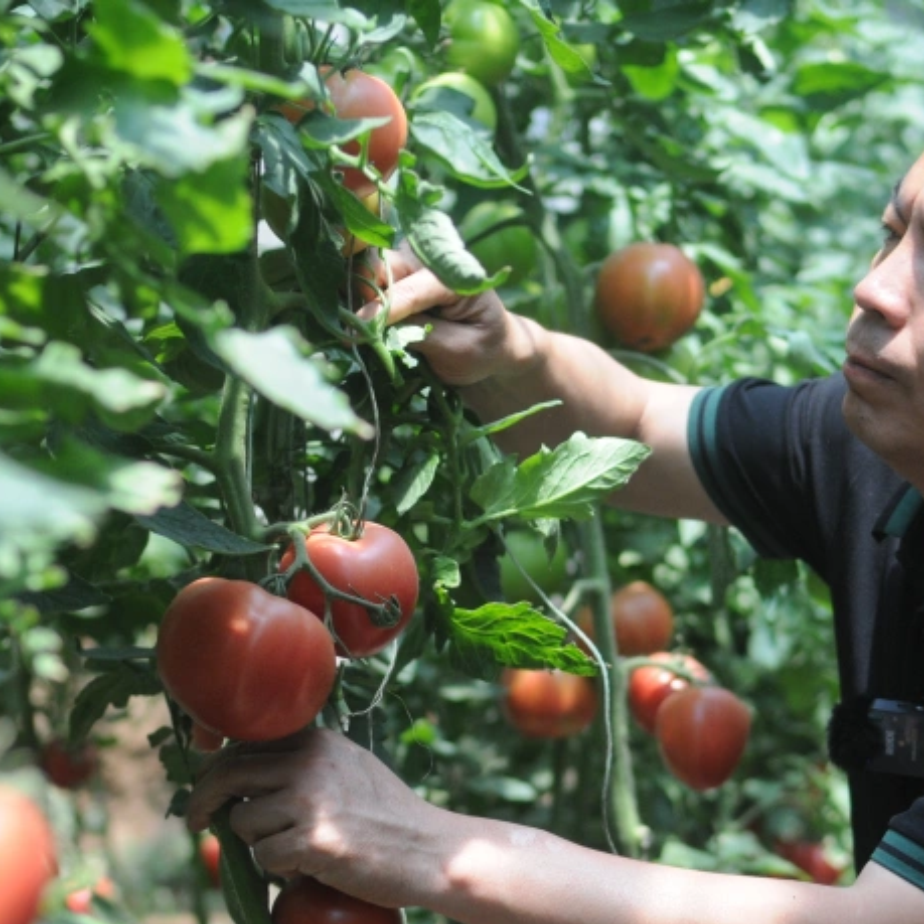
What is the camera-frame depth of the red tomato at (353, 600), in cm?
114.6
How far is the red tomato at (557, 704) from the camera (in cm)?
192.4
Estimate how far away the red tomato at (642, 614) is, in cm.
196.0
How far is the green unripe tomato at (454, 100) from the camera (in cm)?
137.8
